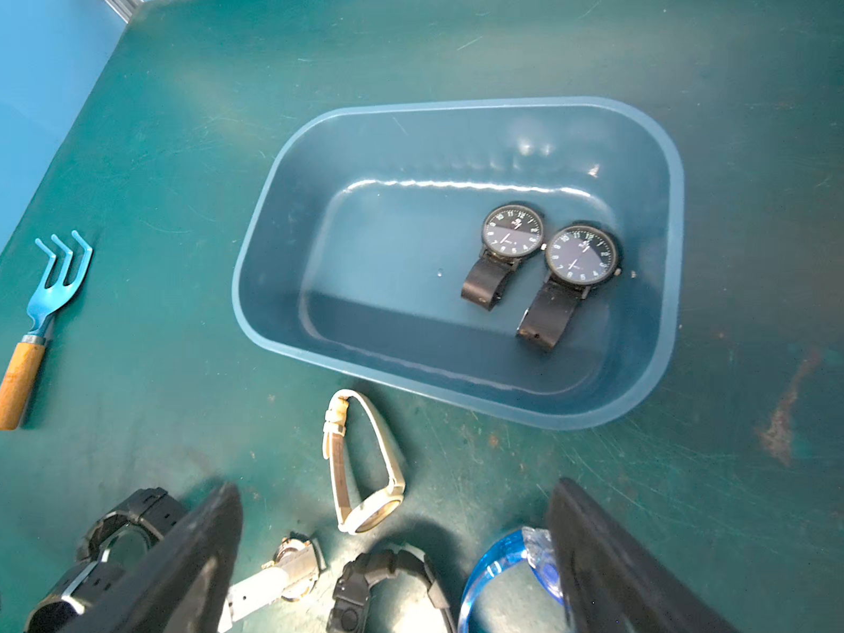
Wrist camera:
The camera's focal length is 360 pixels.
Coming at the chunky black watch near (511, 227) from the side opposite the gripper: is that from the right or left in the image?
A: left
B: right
B
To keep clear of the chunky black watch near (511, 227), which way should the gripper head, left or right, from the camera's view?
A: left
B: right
A
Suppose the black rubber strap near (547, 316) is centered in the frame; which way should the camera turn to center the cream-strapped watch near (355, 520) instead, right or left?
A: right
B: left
B
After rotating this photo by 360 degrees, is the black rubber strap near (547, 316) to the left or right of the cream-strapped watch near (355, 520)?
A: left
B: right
B
